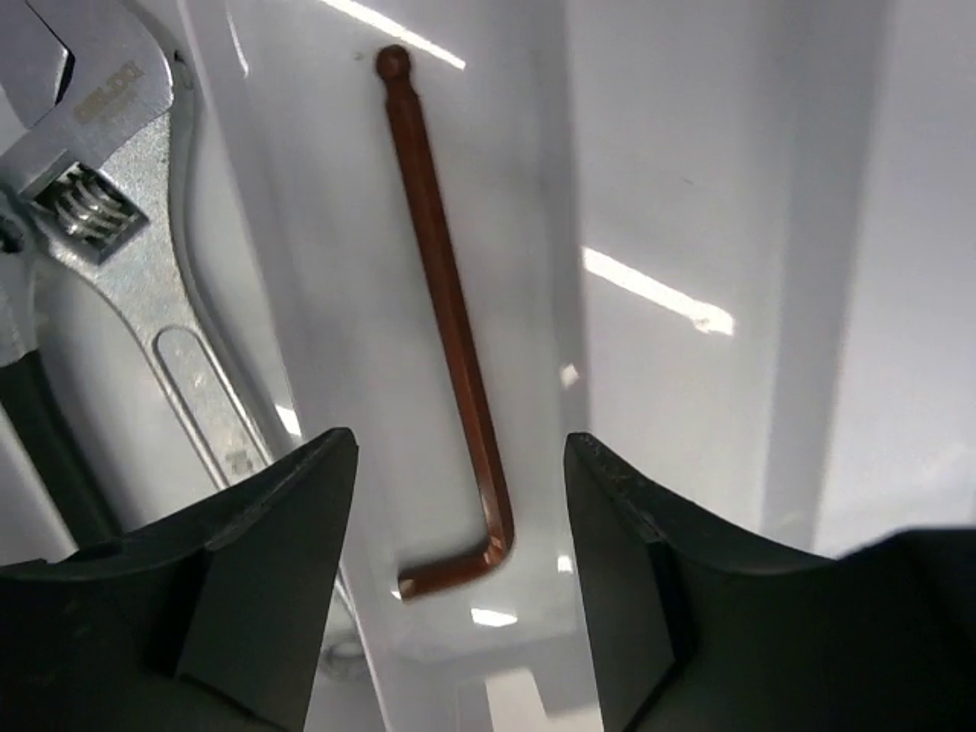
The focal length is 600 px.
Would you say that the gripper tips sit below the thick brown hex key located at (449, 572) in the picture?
no
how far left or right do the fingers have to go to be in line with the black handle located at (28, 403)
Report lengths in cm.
left by 12.5 cm
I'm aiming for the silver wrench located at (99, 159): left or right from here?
left
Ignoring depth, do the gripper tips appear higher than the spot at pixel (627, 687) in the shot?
yes
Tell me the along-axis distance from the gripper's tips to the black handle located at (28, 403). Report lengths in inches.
approximately 0.7 in
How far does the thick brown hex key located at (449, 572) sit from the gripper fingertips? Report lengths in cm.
approximately 8.7 cm
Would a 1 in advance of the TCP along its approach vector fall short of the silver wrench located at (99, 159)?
yes
